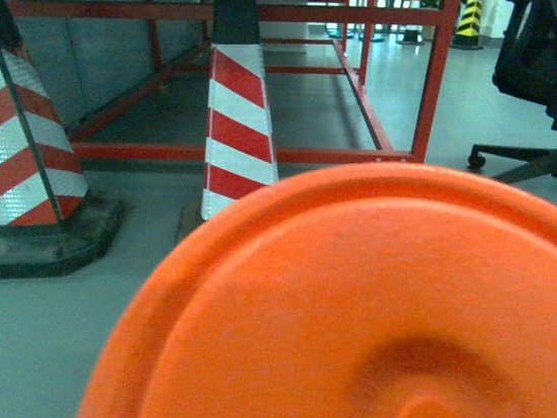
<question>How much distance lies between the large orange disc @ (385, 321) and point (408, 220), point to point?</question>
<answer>2.3 cm</answer>
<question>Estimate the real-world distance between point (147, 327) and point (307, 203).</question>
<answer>4.4 cm</answer>
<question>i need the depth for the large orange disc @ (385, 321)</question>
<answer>8.0 cm</answer>
